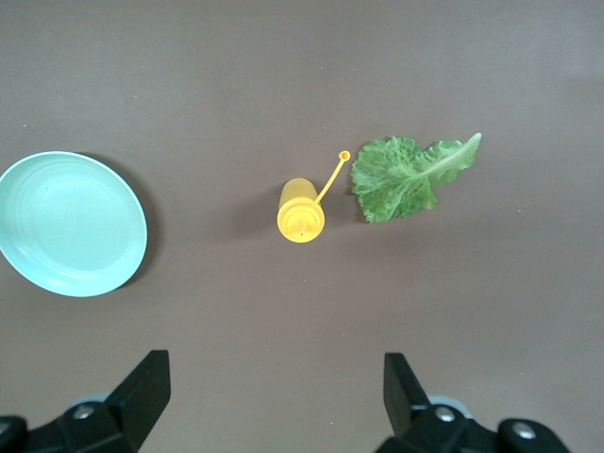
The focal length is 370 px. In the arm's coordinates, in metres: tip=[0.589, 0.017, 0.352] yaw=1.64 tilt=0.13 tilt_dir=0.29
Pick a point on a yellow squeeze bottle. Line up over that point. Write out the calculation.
Yellow squeeze bottle: pixel (300, 217)
Spot straight below the gripper: (285, 237)
Error right in the picture ~ 0.015 m
Error up in the picture ~ 0.021 m
Picture right, in the arm's axes = (cos(yaw), sin(yaw)) = (cos(1.64), sin(1.64)) = (-0.069, 0.998)
Picture up, in the arm's axes = (-sin(yaw), cos(yaw)) = (-0.998, -0.069)
Move = error right * picture right + error up * picture up = 0.015 * (-0.069, 0.998) + 0.021 * (-0.998, -0.069) = (-0.022, 0.014) m
Goal = tip + move = (0.589, 0.017) + (-0.022, 0.014) = (0.567, 0.031) m
Distance to move = sqrt((-0.022)**2 + 0.014**2) = 0.026 m
Already lined up (within 0.02 m)? 0.026 >= 0.02, so no
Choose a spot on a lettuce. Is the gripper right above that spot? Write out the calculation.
Lettuce: pixel (394, 175)
Spot straight below the gripper: (285, 237)
Error right in the picture ~ 0.144 m
Error up in the picture ~ 0.047 m
Picture right, in the arm's axes = (cos(yaw), sin(yaw)) = (cos(1.64), sin(1.64)) = (-0.069, 0.998)
Picture up, in the arm's axes = (-sin(yaw), cos(yaw)) = (-0.998, -0.069)
Move = error right * picture right + error up * picture up = 0.144 * (-0.069, 0.998) + 0.047 * (-0.998, -0.069) = (-0.057, 0.140) m
Goal = tip + move = (0.589, 0.017) + (-0.057, 0.140) = (0.532, 0.157) m
Distance to move = sqrt((-0.057)**2 + 0.140**2) = 0.151 m
Lined up (within 0.02 m)? 0.151 >= 0.02, so no
